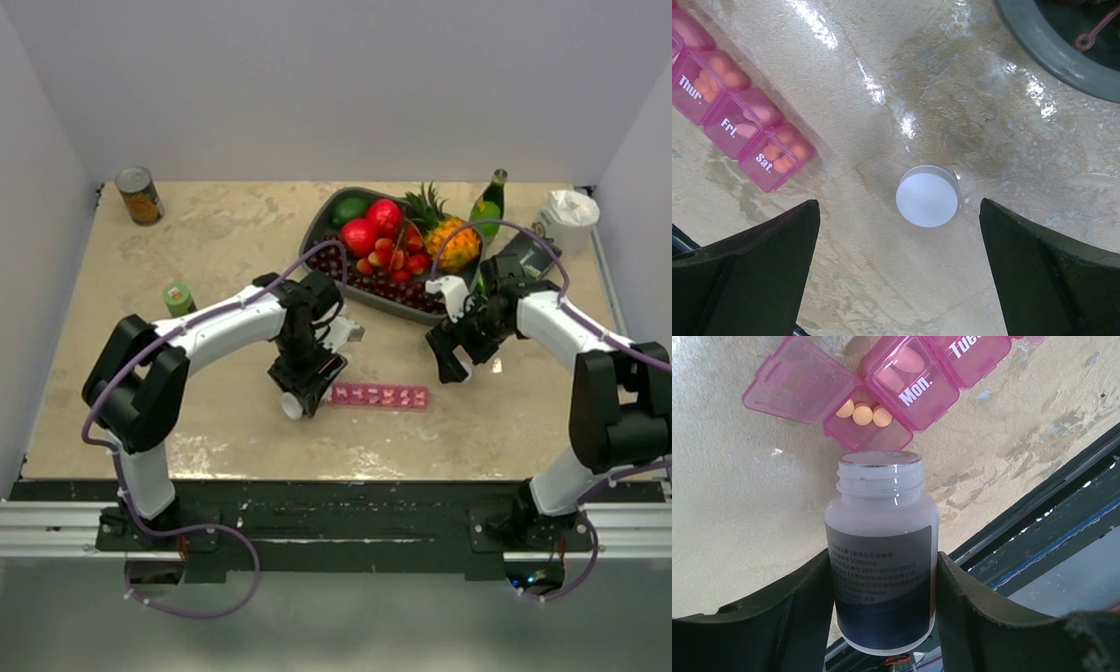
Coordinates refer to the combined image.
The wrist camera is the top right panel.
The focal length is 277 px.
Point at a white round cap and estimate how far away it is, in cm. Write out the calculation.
Location: (928, 195)
Endpoints: (896, 191), (959, 200)
Apparent size = √((959 − 896)² + (200 − 191)²) = 64 px
Physical size ≈ 3.9 cm
Depth = focal length × physical size ÷ apparent size = 277 × 3.9 ÷ 64 = 16.9 cm
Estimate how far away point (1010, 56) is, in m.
0.139
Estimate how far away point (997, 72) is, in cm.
14.3
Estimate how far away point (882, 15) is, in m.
0.142
